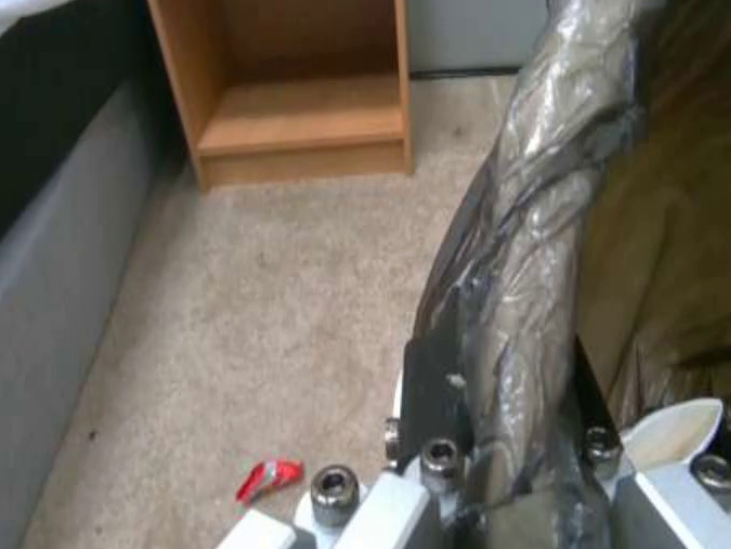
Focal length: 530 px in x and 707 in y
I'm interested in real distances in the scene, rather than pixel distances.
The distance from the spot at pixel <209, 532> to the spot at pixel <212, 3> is 31.2 in.
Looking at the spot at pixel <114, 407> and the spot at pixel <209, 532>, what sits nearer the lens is the spot at pixel <209, 532>.
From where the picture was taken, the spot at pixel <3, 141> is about 24.1 in away.
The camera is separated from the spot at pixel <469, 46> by 46.7 in.
